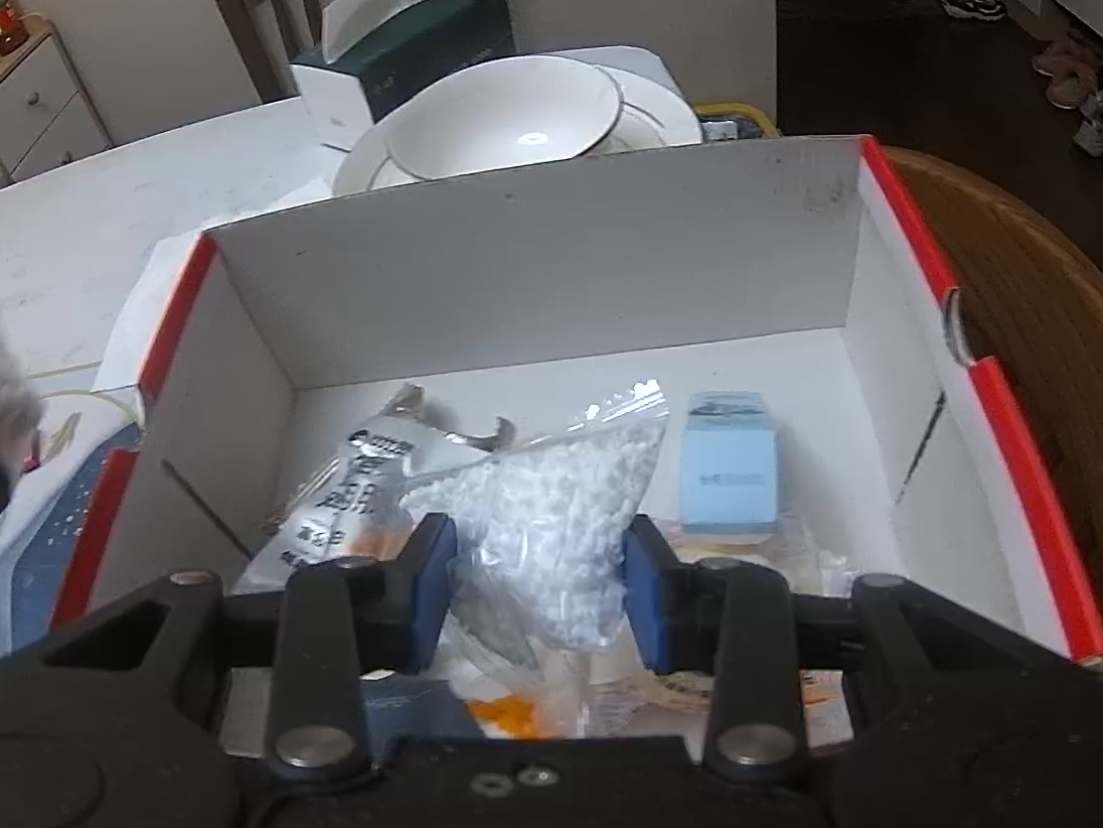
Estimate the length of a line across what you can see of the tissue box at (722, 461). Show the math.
True size ≈ 3.0 cm
Edges: (680, 461), (776, 461)
Apparent size = 776 - 680 = 96 px
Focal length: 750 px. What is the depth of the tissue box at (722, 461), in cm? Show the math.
Distance from the camera = focal length * true size / apparent size = 750 * 3.0 / 96 = 23.4 cm
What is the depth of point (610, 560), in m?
0.13
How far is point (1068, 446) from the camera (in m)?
0.31
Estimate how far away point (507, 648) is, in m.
0.14
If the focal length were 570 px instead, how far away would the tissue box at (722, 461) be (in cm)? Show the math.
Distance from the camera = focal length * true size / apparent size = 570 * 3.0 / 96 = 17.8 cm
